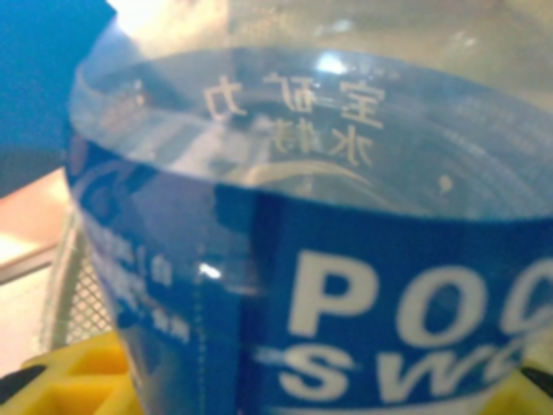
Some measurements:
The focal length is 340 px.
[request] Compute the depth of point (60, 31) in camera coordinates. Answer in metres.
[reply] 0.235 meters
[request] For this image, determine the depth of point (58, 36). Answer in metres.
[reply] 0.238 meters
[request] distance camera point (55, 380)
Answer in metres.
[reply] 0.059 meters
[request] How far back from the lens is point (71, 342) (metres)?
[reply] 0.111 meters
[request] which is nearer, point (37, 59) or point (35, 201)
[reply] point (37, 59)
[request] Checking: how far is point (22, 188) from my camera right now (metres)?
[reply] 0.400 meters
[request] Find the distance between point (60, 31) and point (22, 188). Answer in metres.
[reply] 0.245 meters
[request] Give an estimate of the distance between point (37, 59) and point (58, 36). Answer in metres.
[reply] 0.029 meters
